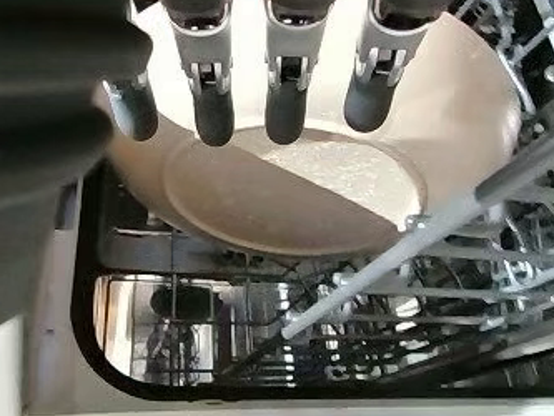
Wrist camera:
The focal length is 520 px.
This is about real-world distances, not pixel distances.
Input: Determine the distance from point 130,74 to point 435,143.
Output: Roughly 22.0 centimeters.
Input: Need depth of point 32,230 from the camera.
Output: Around 5.9 centimeters.
Input: depth of point 435,143
Output: Its depth is about 26.1 centimeters.
